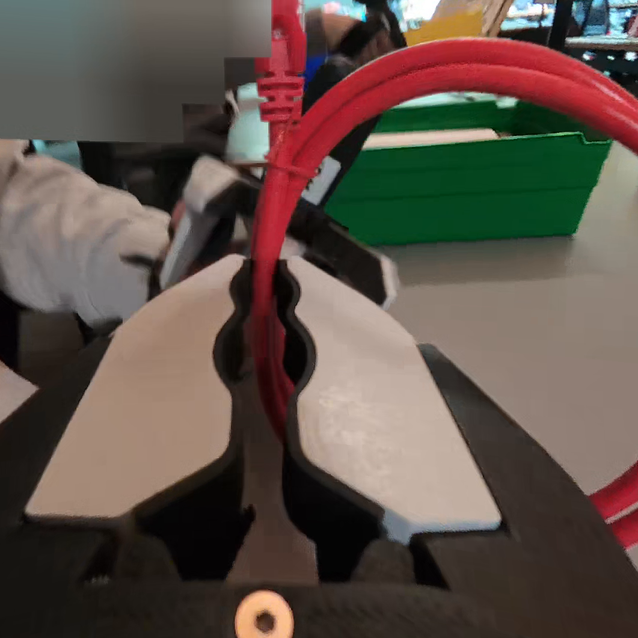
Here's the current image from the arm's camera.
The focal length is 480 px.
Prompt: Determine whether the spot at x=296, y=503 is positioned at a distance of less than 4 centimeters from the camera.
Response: no

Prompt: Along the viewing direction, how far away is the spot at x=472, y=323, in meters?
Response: The spot at x=472, y=323 appears at a camera distance of 0.376 meters.

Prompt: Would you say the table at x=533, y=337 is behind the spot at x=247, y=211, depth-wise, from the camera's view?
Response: yes

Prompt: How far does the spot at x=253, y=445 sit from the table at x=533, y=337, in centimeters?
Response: Measured in 3D, the distance from the table at x=533, y=337 to the spot at x=253, y=445 is 21.2 centimeters.

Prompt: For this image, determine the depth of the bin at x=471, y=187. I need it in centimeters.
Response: The range from the camera to the bin at x=471, y=187 is 46.1 centimeters.

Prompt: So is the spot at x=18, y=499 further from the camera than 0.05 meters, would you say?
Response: yes

